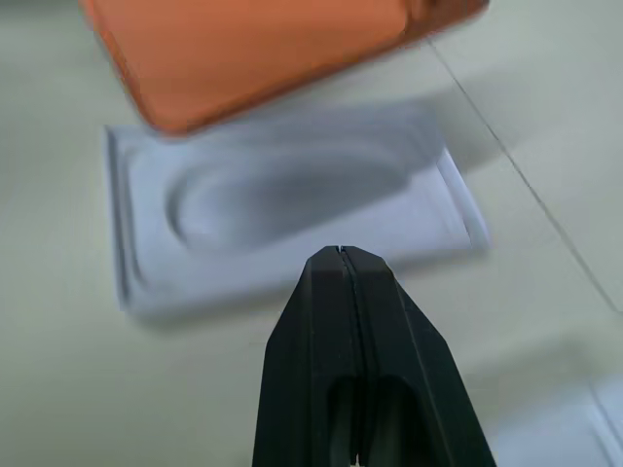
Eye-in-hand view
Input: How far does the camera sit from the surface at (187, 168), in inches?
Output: 8 in
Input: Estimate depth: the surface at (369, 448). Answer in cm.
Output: 6 cm
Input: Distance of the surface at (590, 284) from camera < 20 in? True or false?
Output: True
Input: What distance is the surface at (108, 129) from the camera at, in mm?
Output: 216 mm
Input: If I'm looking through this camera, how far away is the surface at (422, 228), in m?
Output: 0.22 m
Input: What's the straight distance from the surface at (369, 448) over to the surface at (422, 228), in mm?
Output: 172 mm
